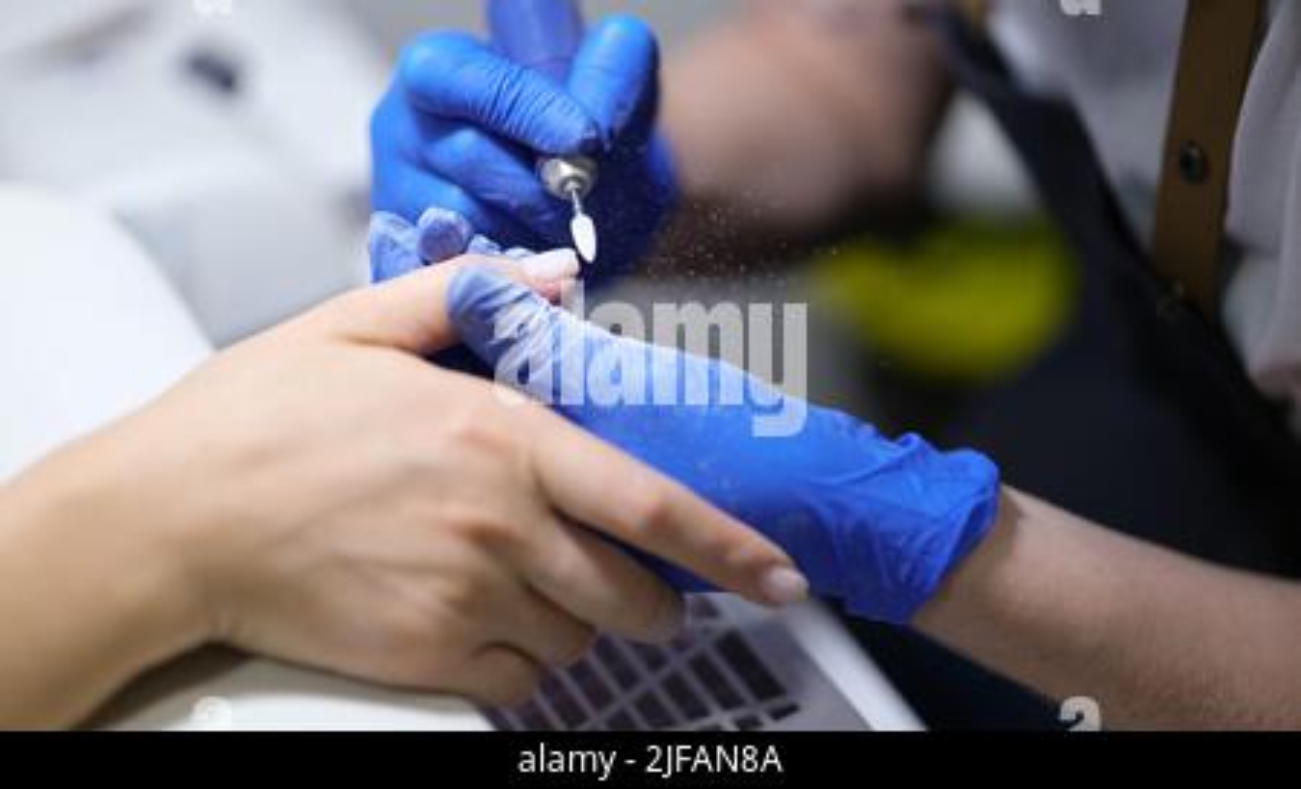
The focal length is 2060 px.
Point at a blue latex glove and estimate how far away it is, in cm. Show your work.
Position in the image: (721, 455)
Edge pixels: (449, 299), (964, 553)
Size in the image = √((964 - 449)² + (553 - 299)²) = 574 px
Physical size ≈ 16.5 cm
Distance = focal length · physical size / size in the image = 2060 · 16.5 / 574 = 59.2 cm
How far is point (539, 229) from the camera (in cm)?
63.7
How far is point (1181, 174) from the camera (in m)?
0.705
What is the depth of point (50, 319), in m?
0.647
